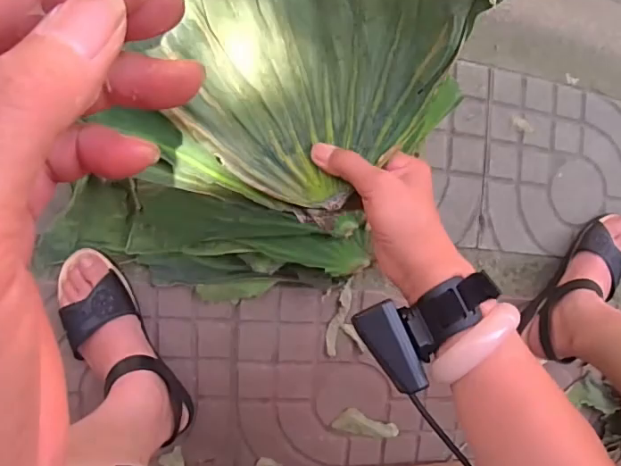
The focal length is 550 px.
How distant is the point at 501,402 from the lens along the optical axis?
326 millimetres

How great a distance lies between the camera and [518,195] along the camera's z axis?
68.5 cm

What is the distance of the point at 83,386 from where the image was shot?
2.022ft

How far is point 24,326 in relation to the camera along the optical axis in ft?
0.284

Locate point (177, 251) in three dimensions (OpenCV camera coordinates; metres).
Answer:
(-0.152, 0.019, 0.618)

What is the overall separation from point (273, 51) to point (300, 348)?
1.241 ft

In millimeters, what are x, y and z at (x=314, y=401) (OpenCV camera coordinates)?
(4, 211, 665)

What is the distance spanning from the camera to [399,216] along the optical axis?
14.97 inches

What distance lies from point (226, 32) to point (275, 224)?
0.780 ft

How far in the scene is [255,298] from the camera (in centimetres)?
65.2

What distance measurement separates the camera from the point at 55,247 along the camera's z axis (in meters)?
0.593

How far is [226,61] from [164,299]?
318mm

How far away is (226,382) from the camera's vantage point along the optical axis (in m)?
0.651

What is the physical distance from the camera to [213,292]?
63.6cm

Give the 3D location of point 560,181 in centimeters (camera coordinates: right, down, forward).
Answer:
(33.6, -8.1, 69.3)
